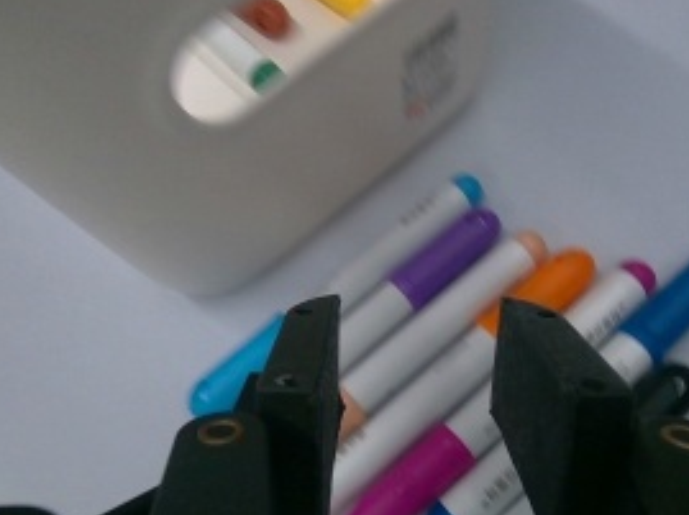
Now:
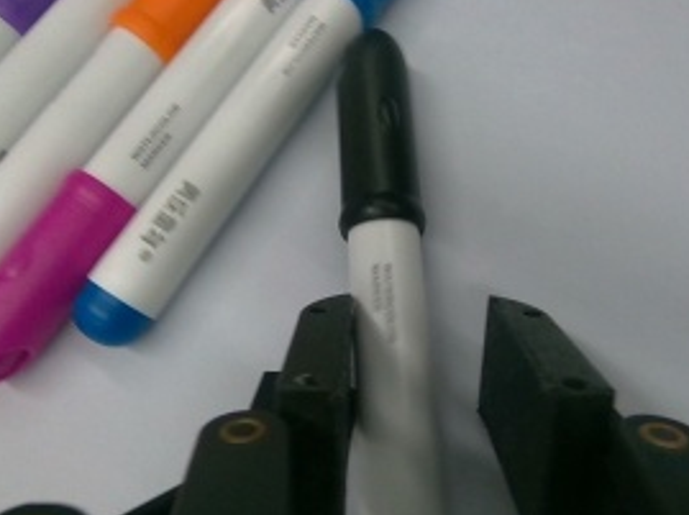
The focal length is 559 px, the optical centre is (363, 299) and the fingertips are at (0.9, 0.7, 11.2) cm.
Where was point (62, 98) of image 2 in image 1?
[436, 366]
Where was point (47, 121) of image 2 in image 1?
[425, 382]
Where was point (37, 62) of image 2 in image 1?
[422, 335]
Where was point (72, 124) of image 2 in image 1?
[441, 388]
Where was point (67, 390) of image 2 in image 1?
out of view
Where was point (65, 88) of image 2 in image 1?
[436, 356]
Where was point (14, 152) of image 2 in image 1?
[400, 396]
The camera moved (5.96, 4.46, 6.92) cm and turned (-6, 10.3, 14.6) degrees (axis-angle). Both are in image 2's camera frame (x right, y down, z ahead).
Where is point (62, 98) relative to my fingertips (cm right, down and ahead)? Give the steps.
Same point in image 1: (436, 366)
Lens distortion: small
Corrected for the turn = (436, 366) rotated by (6, -10.3, -14.6) degrees = (343, 300)
Shift in x = 343 − 62 = 281 px
Pixels from centre = 343 − 363 = -20 px
Depth = (focal length × move right − pixels from centre × move ahead) / shift = (559 × 5.96 − (-20) × 6.92) / 281 = (3331.64 − (-138.4)) / 281 = 3470.04 / 281 = 12.3 cm
Right of the camera = (x − centre x) × depth / focal length = (62 − 363) × 12.3 / 559 = -6.6 cm
Down from the camera = (y − centre y) × depth / focal length = (98 − 299) × 12.3 / 559 = -4.4 cm
Offset = (right, down, depth) − fingertips = (-6.6, -4.4, 12.3) − (0.9, 0.7, 11.2) = (-7.5, -5.1, 1.1) cm
Between the fingers? no
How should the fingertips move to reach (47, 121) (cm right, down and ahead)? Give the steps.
Same point in image 1: (425, 382)
Lens distortion: small
Corrected for the turn = (425, 382) rotated by (6, -10.3, -14.6) degrees = (336, 318)
Shift in x = 336 − 47 = 289 px
Pixels from centre = 336 − 363 = -27 px
Depth = (focal length × move right − pixels from centre × move ahead) / shift = (559 × 5.96 − (-27) × 6.92) / 289 = (3331.64 − (-186.84)) / 289 = 3518.48 / 289 = 12.2 cm
Right of the camera = (x − centre x) × depth / focal length = (47 − 363) × 12.2 / 559 = -6.9 cm
Down from the camera = (y − centre y) × depth / focal length = (121 − 299) × 12.2 / 559 = -3.9 cm
Offset = (right, down, depth) − fingertips = (-6.9, -3.9, 12.2) − (0.9, 0.7, 11.2) = (-7.8, -4.6, 1.0) cm
Between the fingers? no
